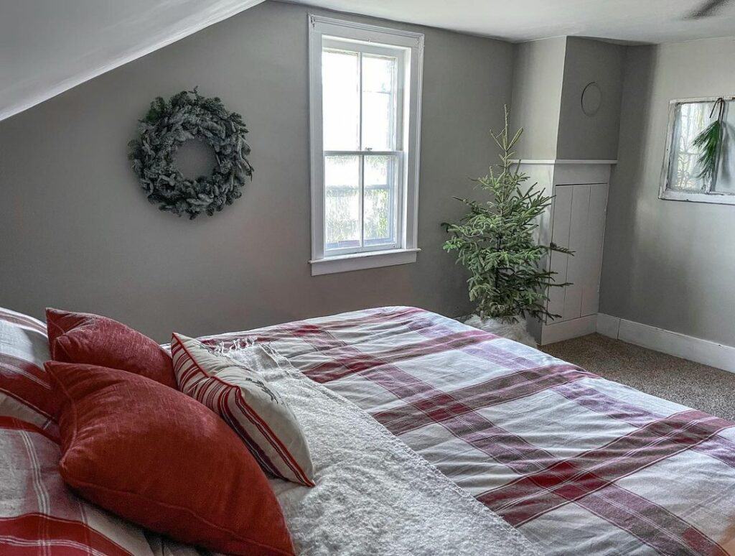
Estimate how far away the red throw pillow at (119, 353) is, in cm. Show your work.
Opposite edges: (47, 331), (171, 360)
Actual size ≈ 32.3 cm
Size in pixels = sqrt((171 - 47)^2 + (360 - 331)^2) = 127 px
Focal length ≈ 550 px
Distance from the camera = focal length * actual size / size in pixels = 550 * 32.3 / 127 = 139.9 cm
